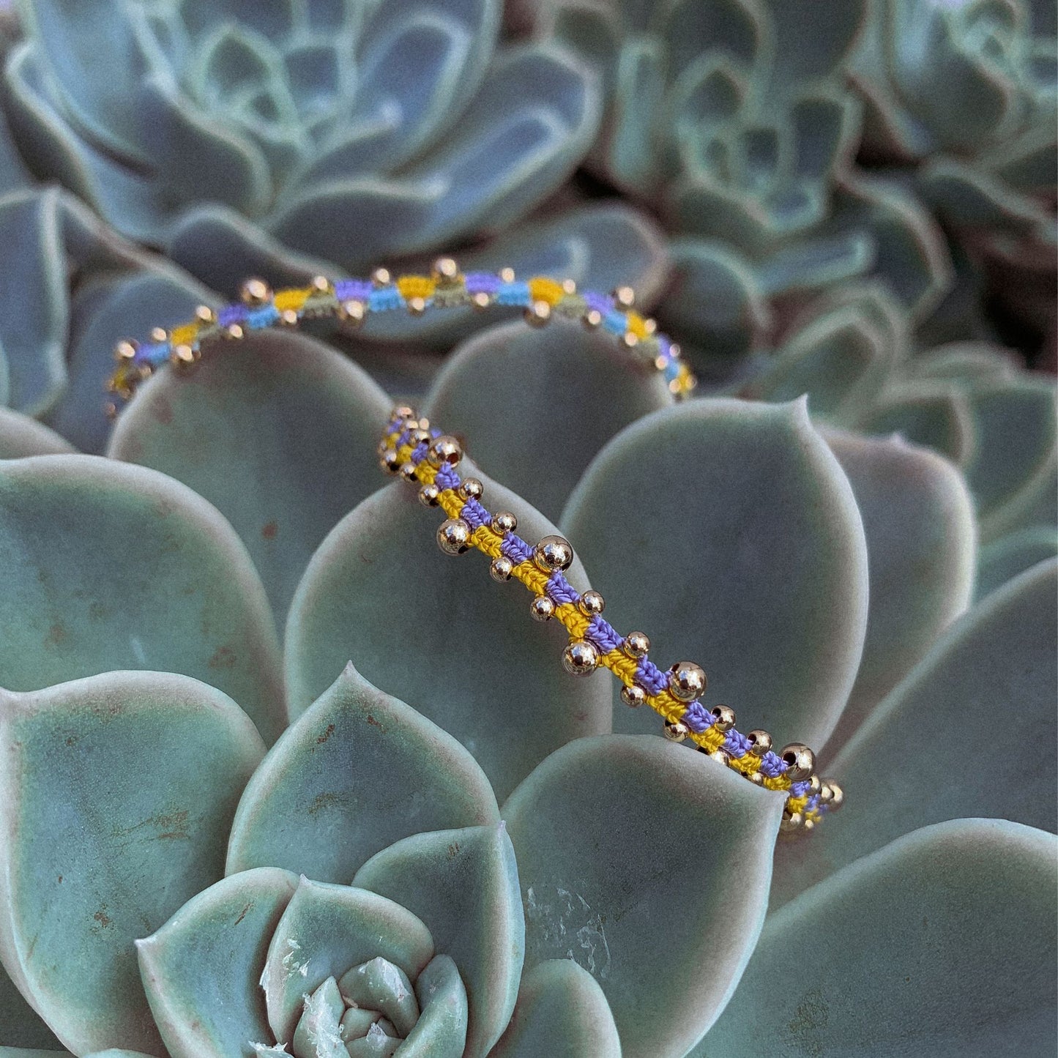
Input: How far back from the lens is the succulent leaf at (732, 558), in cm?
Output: ~13.1 cm
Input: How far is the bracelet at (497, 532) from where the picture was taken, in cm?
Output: ~12.5 cm
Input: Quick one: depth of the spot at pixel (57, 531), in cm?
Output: ~12.7 cm
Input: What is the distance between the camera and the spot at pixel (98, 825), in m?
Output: ~0.118 m
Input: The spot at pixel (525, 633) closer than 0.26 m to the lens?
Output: Yes
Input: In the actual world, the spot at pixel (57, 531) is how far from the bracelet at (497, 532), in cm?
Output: ~3.6 cm
